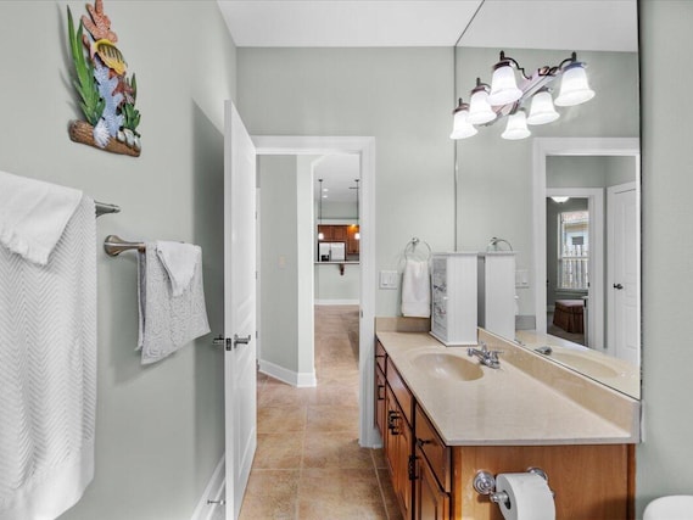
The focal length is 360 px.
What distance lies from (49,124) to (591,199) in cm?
162

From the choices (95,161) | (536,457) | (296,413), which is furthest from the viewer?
(296,413)

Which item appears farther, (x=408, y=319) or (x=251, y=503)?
(x=408, y=319)

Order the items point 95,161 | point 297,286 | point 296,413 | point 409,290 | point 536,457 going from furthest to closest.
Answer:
point 297,286
point 296,413
point 409,290
point 536,457
point 95,161

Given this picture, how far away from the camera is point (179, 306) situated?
48.8 inches

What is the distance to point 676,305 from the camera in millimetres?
1014

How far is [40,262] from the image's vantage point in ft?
1.87

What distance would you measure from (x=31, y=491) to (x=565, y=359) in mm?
1637

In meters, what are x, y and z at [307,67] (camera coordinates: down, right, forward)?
(-1.27, -0.26, 2.35)

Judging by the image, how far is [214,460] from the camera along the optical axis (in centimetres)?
190

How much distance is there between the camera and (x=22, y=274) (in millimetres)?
562

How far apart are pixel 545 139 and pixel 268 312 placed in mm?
2993

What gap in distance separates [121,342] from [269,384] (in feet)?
8.84

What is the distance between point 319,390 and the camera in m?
3.41

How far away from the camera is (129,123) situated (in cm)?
105

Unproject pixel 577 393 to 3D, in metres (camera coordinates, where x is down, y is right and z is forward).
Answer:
(0.48, 0.83, 1.33)

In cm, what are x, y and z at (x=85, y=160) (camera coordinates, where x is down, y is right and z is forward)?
(-25, -66, 87)

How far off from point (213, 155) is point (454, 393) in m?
1.67

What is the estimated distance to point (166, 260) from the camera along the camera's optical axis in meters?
1.13

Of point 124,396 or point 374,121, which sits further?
point 374,121

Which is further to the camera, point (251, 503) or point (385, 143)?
point (385, 143)

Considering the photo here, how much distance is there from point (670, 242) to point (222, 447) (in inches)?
87.6

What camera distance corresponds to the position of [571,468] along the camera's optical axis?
111cm
